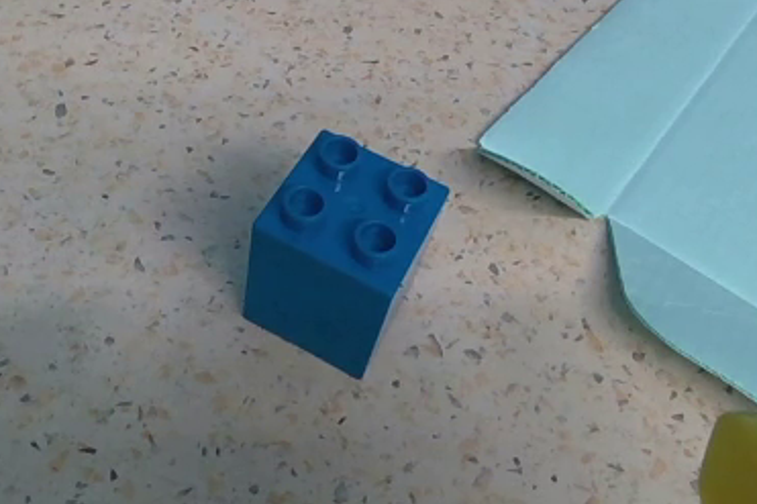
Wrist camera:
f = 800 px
gripper aperture needed for the blue brick, in millimeters? Answer in JSON.
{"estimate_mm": 31}
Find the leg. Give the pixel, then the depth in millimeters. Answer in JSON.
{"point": null, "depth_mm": null}
